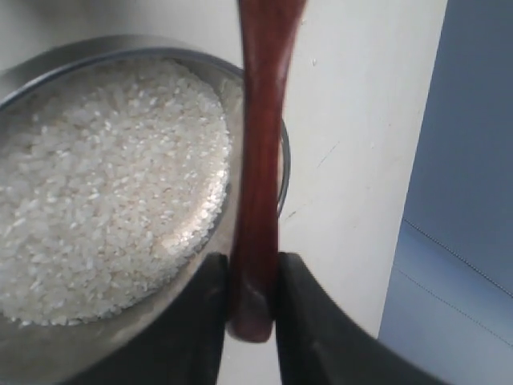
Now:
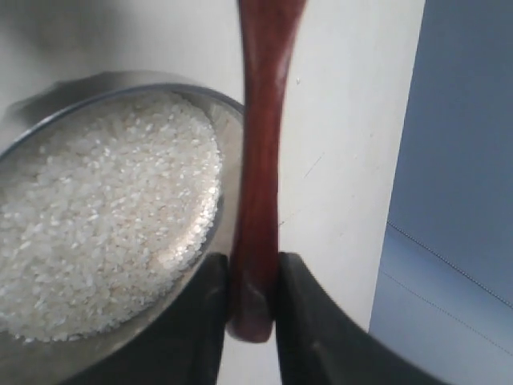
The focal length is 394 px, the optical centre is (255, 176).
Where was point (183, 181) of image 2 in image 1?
[190, 162]
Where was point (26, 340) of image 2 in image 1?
[23, 323]
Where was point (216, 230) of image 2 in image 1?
[223, 216]
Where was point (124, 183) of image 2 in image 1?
[127, 161]
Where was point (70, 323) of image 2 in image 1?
[69, 307]
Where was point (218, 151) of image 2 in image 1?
[227, 131]
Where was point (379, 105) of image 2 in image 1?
[398, 92]
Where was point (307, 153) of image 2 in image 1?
[321, 140]
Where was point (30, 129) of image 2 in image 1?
[16, 91]
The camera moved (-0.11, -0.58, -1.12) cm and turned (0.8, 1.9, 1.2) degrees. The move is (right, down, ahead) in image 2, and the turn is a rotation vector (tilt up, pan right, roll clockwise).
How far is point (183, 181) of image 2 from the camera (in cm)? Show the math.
In image 1: (190, 162)
Lens distortion: small
Without the rotation = (190, 162) rotated by (-0.8, -1.9, -1.2) degrees = (176, 169)
Shift in y = 169 - 181 = -12 px
Pixels from centre = 169 - 176 = -7 px
Depth = (focal length * move down - pixels from centre * move ahead) / shift = (394 * (-0.58) - (-7) * (-1.12)) / (-12) = (-228.52 - 7.84) / (-12) = -236.36 / (-12) = 19.7 cm
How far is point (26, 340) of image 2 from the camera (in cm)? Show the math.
In image 1: (23, 323)
Lens distortion: small
Without the rotation = (23, 323) rotated by (-0.8, -1.9, -1.2) degrees = (7, 337)
Shift in x = 7 - 26 = -19 px
Pixels from centre = 7 - 255 = -248 px
Depth = (focal length * move right - pixels from centre * move ahead) / shift = (394 * (-0.11) - (-248) * (-1.12)) / (-19) = (-43.34 - 277.76) / (-19) = -321.1 / (-19) = 16.9 cm
